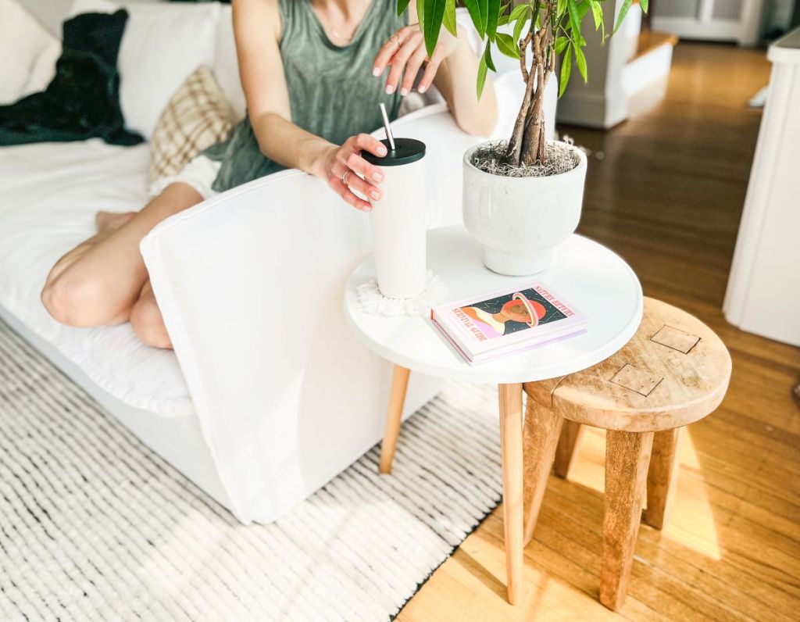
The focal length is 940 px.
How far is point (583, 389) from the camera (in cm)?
121.5
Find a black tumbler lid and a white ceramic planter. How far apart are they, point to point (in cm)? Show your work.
Black tumbler lid: at (398, 154), depth ≈ 117.9 cm
White ceramic planter: at (521, 215), depth ≈ 121.0 cm
Gap in the image plane ≈ 17.5 cm
Depth gap = 121.0 - 117.9 = 3.1 cm
Straight-line distance = √(gap in the image plane² + depth gap²) = √(17.5² + 3.1²) = 17.8 cm
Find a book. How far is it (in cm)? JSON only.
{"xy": [507, 322], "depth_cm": 121.3}
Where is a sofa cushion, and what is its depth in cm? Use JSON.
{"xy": [190, 126], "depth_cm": 191.2}
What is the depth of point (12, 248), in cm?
173.4
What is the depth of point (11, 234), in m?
1.77
